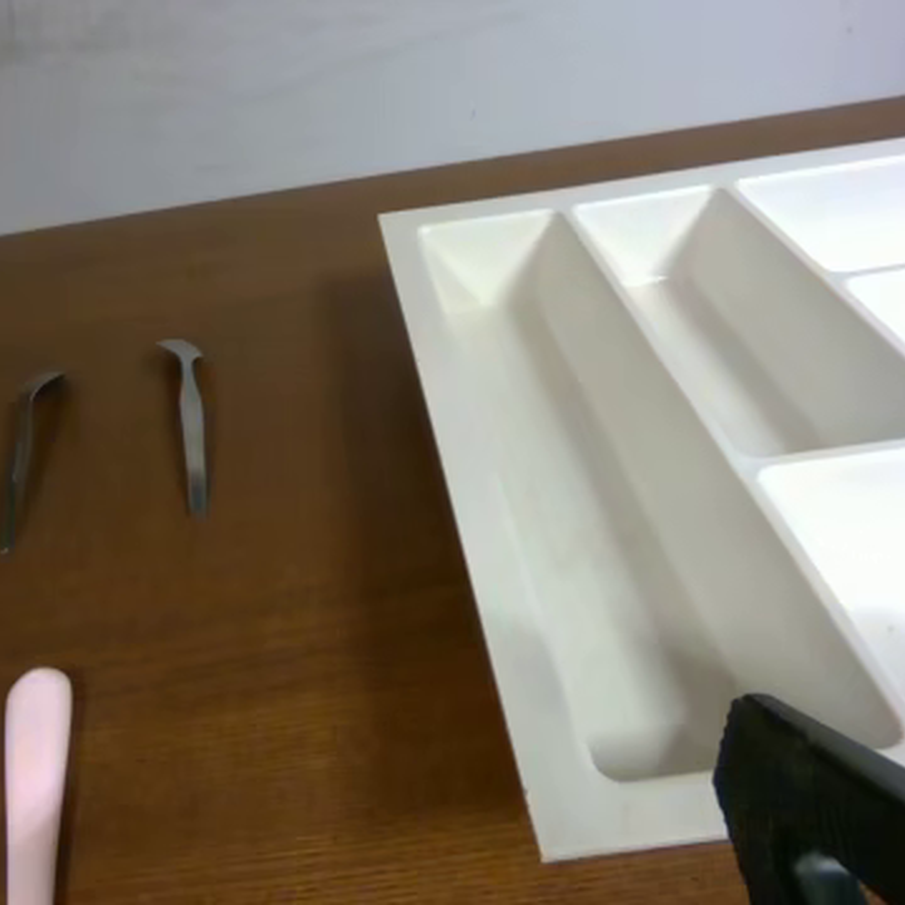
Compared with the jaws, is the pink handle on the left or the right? left
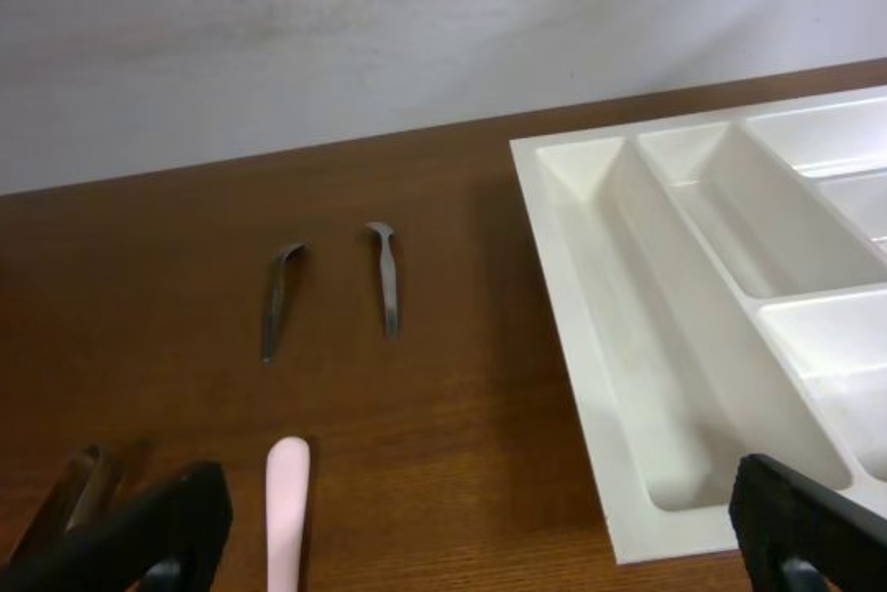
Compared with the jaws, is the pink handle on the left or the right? left
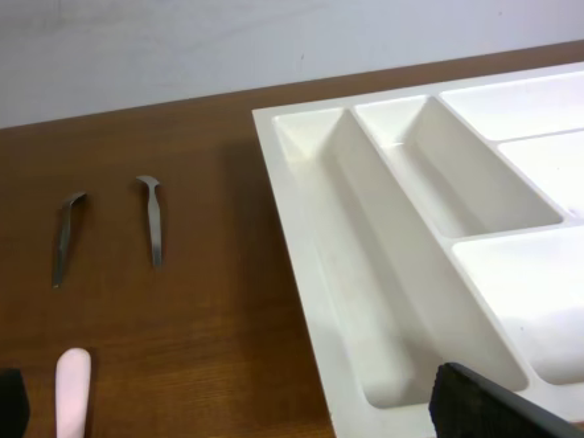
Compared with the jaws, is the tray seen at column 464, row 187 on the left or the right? right
